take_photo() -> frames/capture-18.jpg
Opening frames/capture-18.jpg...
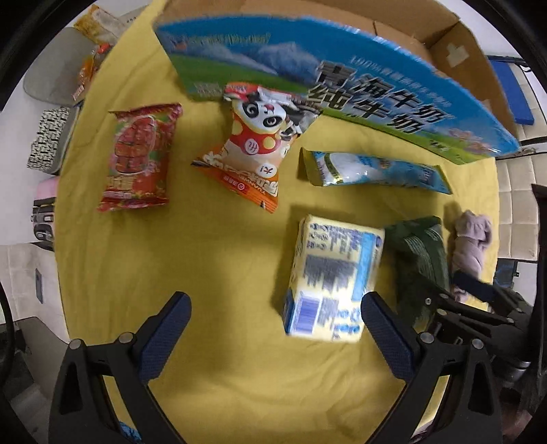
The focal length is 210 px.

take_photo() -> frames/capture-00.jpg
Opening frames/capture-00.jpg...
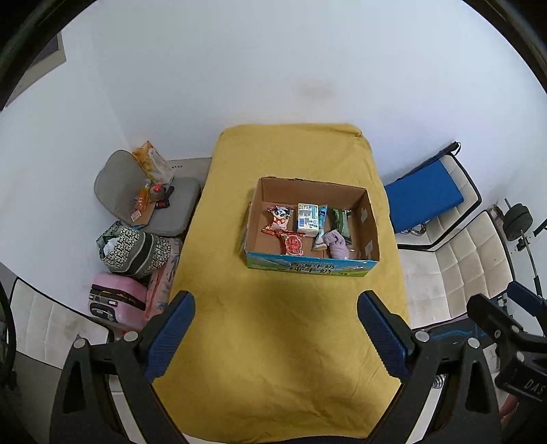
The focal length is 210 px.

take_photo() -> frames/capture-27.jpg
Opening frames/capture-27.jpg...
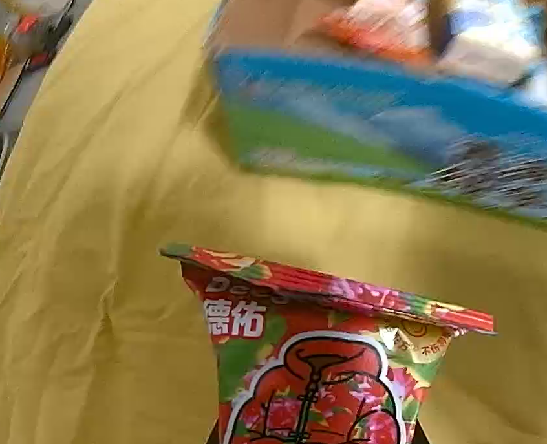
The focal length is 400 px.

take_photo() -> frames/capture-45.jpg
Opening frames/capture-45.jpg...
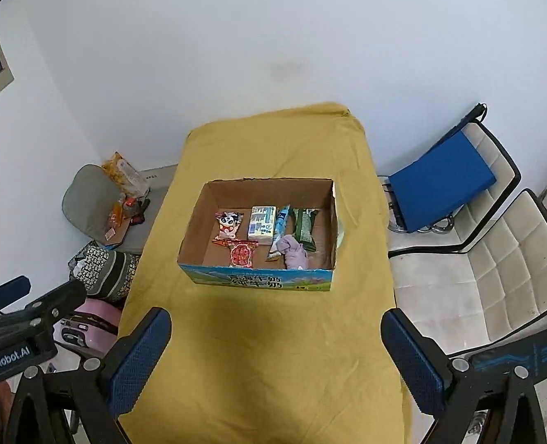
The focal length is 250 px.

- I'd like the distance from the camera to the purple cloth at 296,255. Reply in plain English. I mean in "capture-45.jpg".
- Close to 22.0in.
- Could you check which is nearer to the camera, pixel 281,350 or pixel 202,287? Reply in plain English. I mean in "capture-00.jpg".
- Pixel 281,350 is closest.
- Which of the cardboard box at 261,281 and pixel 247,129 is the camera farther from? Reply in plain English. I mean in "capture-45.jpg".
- Pixel 247,129, by depth.
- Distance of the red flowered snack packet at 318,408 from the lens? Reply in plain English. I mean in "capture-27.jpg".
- I'd estimate 3.4in.
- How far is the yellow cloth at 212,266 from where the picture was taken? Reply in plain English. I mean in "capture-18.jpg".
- Roughly 6.0in.
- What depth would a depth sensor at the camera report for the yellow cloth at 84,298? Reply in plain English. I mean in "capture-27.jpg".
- The depth is 8.8in.
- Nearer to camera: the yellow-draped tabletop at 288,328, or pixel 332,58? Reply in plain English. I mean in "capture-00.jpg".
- The yellow-draped tabletop at 288,328 is in front.
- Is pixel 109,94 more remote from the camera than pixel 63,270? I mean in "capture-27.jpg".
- yes
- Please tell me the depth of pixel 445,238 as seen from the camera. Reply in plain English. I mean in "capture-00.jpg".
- Pixel 445,238 sits about 33.5in away.
